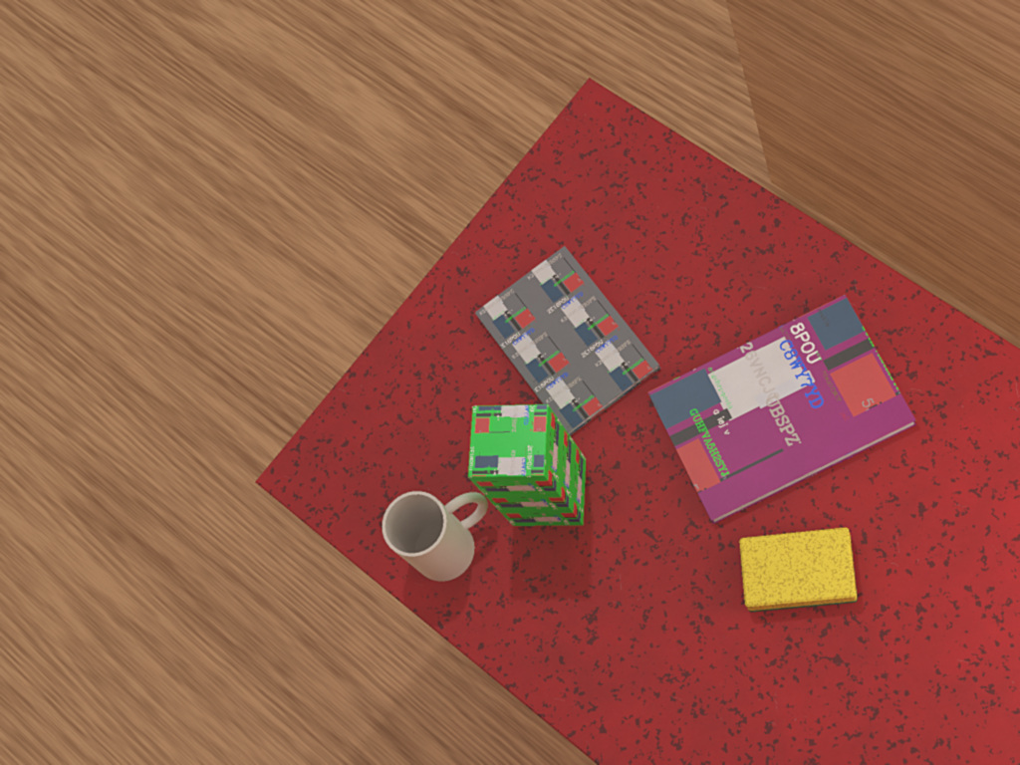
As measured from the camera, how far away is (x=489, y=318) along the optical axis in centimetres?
194.7

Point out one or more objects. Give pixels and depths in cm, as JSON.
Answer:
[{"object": "book", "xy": [567, 341], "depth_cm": 191.6}, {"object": "box", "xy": [527, 465], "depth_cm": 169.8}]

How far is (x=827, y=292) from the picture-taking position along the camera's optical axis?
1875 millimetres

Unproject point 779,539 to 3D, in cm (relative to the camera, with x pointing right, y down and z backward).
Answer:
(26.5, 15.4, -177.2)

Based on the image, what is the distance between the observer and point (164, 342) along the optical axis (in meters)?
2.848

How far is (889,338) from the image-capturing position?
184.3 centimetres

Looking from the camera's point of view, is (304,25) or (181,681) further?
(304,25)

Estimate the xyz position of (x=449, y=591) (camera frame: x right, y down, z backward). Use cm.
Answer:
(-6.2, 21.6, -186.6)

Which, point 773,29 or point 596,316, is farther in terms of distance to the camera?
point 773,29

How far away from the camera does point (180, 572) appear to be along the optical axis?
2708 millimetres

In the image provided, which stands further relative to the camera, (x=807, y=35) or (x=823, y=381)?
(x=807, y=35)

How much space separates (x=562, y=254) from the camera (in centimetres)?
195.1

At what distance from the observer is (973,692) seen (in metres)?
1.707

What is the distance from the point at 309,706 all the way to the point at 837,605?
1053mm

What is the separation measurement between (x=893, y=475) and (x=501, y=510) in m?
0.393

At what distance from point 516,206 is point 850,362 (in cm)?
41.5

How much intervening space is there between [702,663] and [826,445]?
9.85 inches

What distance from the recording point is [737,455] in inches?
71.83
